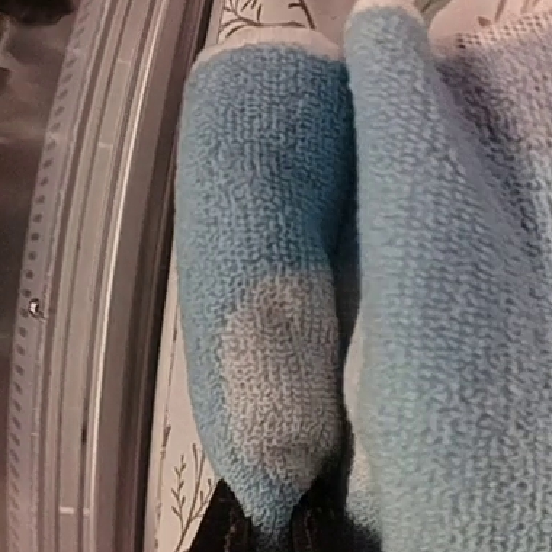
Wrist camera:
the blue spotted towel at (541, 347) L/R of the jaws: right
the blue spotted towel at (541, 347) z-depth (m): 0.060
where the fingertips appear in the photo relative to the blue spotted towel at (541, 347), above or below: below
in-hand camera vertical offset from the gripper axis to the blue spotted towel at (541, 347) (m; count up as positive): 0.049
